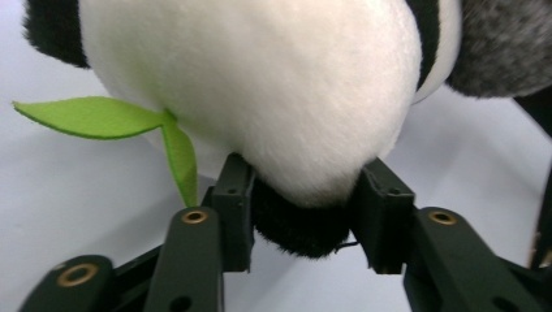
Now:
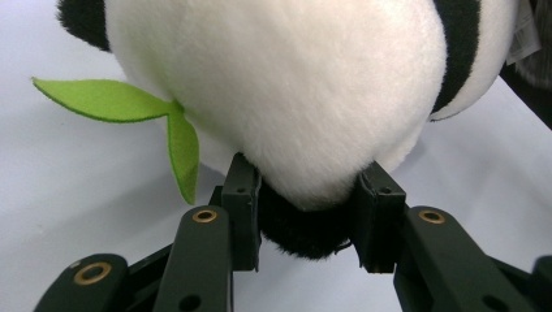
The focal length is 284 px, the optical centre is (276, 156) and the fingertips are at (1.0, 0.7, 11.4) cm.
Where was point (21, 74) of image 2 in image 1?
[3, 101]
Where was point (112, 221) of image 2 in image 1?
[99, 224]
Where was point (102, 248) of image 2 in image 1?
[88, 250]
